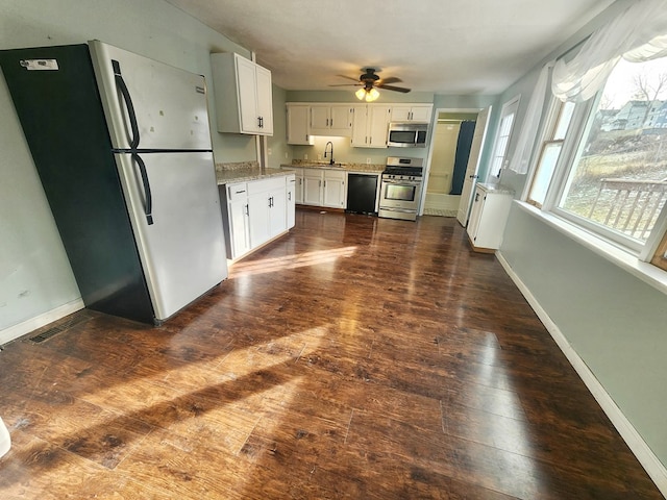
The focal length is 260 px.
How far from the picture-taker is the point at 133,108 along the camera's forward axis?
150 centimetres

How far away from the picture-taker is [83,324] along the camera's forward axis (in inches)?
75.4

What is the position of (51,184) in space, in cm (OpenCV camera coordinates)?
(-187, -43, 174)

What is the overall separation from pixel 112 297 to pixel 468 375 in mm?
2522

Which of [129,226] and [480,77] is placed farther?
[480,77]

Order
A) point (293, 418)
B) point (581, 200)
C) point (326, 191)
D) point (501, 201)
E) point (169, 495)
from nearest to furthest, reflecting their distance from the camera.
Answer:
point (169, 495)
point (293, 418)
point (581, 200)
point (501, 201)
point (326, 191)

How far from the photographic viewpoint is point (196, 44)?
2656mm

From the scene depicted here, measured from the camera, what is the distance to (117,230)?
1704 mm

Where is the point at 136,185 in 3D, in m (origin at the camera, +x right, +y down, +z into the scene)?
(-1.19, -0.39, 1.59)

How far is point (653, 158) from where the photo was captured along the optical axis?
1.51 meters

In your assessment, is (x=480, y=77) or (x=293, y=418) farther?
(x=480, y=77)

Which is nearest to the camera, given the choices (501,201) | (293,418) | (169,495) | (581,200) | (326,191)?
(169,495)

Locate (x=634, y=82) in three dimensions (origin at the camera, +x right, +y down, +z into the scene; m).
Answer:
(1.91, -1.06, 1.67)

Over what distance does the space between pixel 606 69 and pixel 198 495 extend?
316 cm

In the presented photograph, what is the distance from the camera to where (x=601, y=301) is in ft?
5.24

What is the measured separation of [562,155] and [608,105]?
0.47 meters

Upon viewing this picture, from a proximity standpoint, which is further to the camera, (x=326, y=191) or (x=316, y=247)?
(x=326, y=191)

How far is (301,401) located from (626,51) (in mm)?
2684

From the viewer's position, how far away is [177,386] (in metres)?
1.46

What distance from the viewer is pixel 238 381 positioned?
4.96 ft

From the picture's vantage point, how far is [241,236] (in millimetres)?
2969

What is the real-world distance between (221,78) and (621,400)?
4138mm

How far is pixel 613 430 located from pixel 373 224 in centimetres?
386
